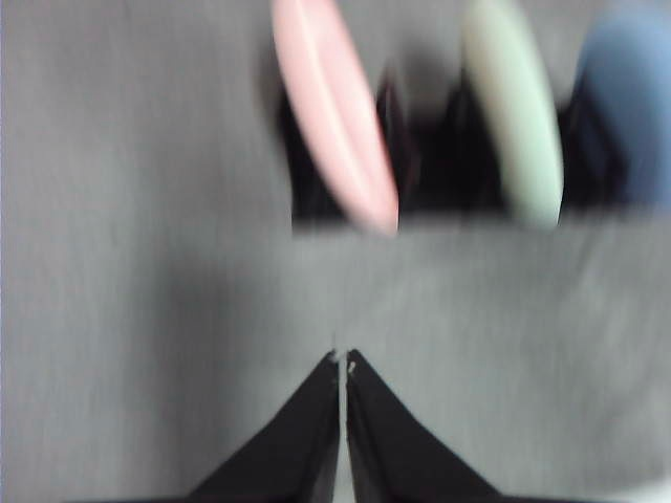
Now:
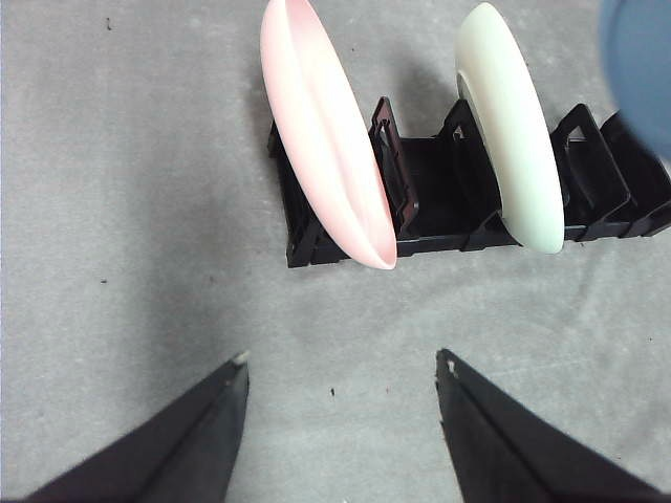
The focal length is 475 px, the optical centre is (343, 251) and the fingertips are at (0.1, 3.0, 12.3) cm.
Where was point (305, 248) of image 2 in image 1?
[310, 210]
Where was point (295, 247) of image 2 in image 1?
[299, 208]
